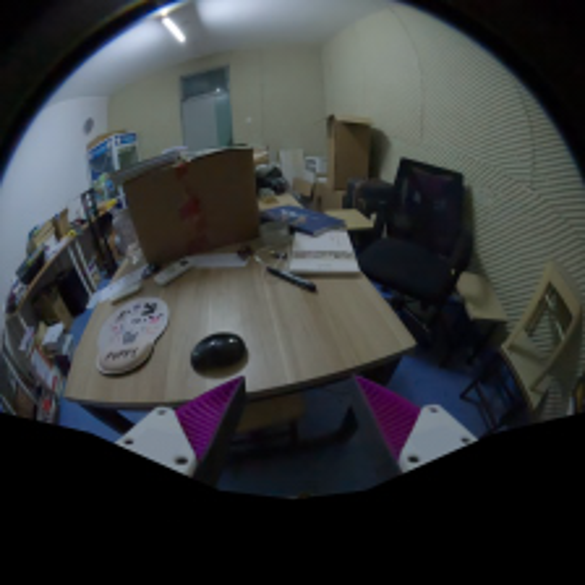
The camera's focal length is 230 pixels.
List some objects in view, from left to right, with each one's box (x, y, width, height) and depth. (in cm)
- white mouse pad: [97, 298, 73, 75]; 41.0 cm
- brown cardboard box: [125, 149, 134, 117]; 63.1 cm
- white remote control: [154, 259, 37, 26]; 62.1 cm
- black computer mouse: [191, 332, 57, 39]; 37.1 cm
- blue book: [261, 206, 84, 29]; 80.3 cm
- white notebook: [290, 230, 70, 44]; 62.9 cm
- brown cardboard box: [292, 178, 21, 20]; 307.7 cm
- brown cardboard box: [313, 183, 32, 29]; 244.2 cm
- brown cardboard box: [326, 115, 45, 76]; 182.0 cm
- black office chair: [358, 159, 115, 178]; 120.8 cm

